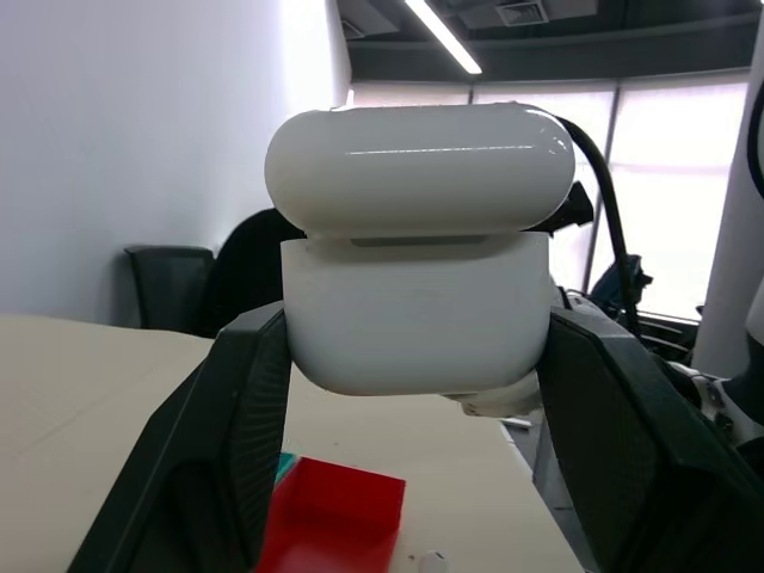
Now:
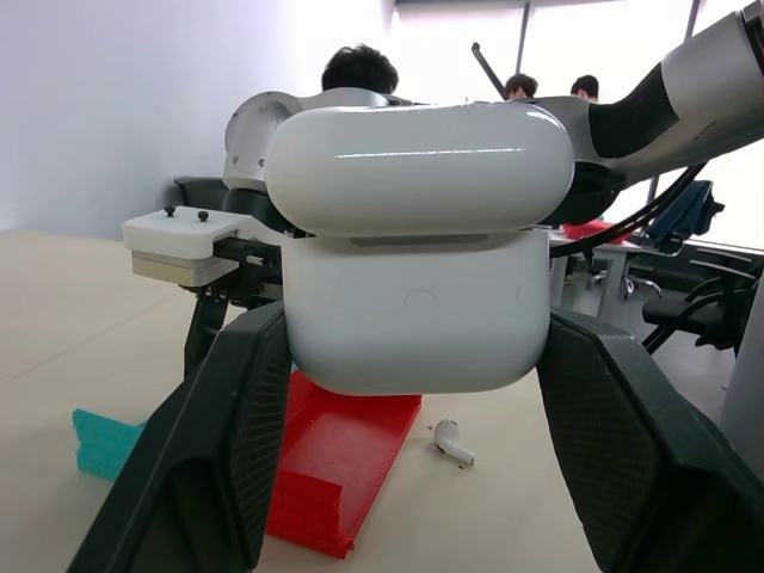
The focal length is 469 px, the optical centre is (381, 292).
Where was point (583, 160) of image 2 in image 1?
hidden
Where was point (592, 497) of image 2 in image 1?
on the gripper
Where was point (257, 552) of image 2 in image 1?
on the gripper
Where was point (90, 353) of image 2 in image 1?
[19, 458]
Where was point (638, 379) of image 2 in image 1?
on the gripper
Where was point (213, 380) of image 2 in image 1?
on the gripper
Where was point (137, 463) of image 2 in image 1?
on the gripper
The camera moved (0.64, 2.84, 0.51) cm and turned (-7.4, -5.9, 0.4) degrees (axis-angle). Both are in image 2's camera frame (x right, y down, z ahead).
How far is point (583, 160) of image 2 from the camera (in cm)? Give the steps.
Match in image 1: hidden, so can't triangulate
Depth ≈ 30.6 cm
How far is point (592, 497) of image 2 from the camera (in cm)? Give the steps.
Match in image 1: it moves with the camera, so can't triangulate
Depth ≈ 7.1 cm
